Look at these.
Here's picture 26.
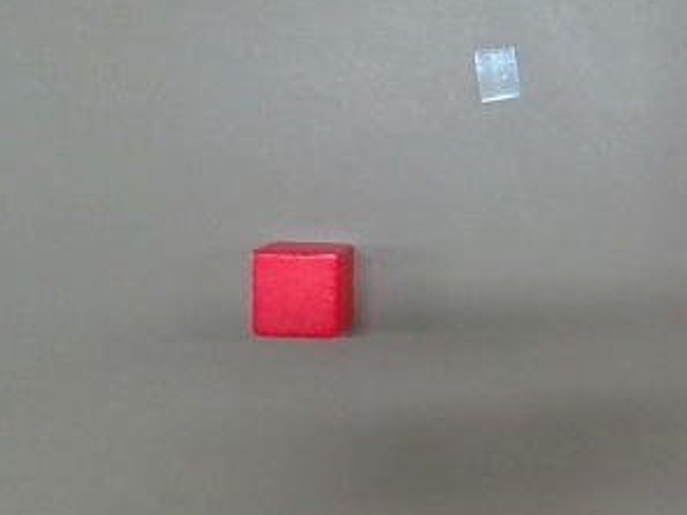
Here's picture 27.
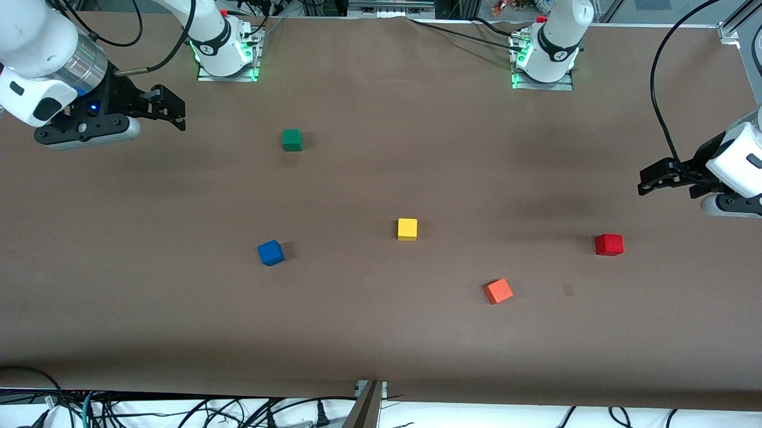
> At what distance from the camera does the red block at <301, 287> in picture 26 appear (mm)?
The camera is 505 mm from the red block at <301, 287> in picture 26.
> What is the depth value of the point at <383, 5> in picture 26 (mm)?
Roughly 530 mm.
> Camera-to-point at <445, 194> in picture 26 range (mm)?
I'd say 538 mm.
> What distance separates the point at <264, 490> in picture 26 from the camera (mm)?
Approximately 582 mm.
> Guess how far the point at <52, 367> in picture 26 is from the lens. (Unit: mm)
Close to 595 mm.
